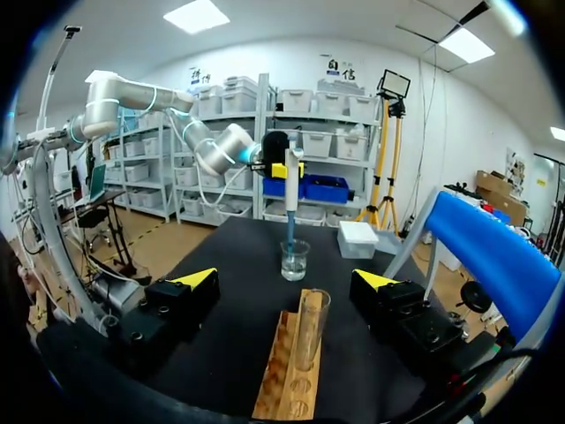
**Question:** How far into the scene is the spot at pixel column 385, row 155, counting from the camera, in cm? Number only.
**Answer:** 202.9

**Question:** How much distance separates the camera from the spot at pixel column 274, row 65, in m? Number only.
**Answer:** 1.922

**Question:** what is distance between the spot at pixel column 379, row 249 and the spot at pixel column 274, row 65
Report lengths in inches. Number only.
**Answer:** 97.1

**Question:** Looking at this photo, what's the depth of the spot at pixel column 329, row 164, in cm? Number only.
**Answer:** 222.8

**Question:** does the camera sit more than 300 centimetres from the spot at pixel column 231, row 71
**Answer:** no

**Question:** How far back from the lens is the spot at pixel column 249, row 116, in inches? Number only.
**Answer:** 66.1

